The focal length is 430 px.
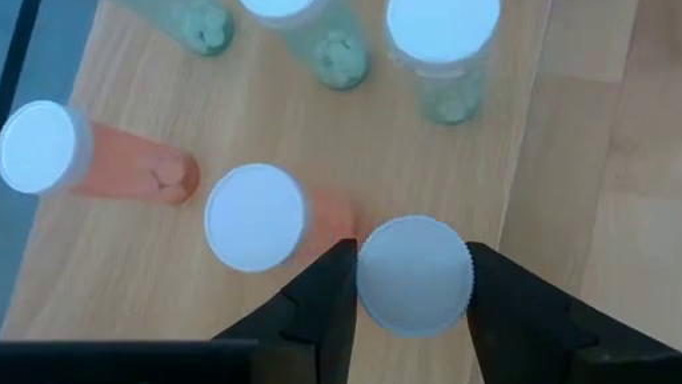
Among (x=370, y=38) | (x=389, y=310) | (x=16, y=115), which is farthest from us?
(x=370, y=38)

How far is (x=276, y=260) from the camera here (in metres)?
0.10

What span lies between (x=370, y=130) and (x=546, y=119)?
8.5 cm

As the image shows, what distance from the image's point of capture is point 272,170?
0.10 metres

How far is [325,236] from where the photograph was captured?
0.487 ft

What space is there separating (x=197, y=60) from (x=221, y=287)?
0.10 m

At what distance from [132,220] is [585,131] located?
199 mm

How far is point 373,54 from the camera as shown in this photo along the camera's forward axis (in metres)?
0.17

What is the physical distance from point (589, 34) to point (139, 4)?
0.18m

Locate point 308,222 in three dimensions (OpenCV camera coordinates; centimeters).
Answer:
(-0.8, 0.7, 10.5)

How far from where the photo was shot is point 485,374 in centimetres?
8.7

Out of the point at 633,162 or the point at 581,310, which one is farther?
the point at 633,162

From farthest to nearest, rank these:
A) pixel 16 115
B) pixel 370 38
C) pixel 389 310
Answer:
pixel 370 38 > pixel 16 115 > pixel 389 310

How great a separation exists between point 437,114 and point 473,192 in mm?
31

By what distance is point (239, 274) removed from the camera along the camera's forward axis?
17.2 cm

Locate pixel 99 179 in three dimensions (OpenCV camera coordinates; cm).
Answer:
(-7.3, -0.4, 13.5)

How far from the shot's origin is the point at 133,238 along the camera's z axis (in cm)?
18.6

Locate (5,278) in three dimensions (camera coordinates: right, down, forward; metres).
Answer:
(-0.995, 0.256, 1.358)

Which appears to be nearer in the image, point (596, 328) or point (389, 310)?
point (596, 328)

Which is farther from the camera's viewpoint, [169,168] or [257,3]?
[169,168]

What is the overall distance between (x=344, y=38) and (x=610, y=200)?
5.21 inches

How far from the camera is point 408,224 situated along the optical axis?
0.09 m

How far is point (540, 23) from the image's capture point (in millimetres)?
150
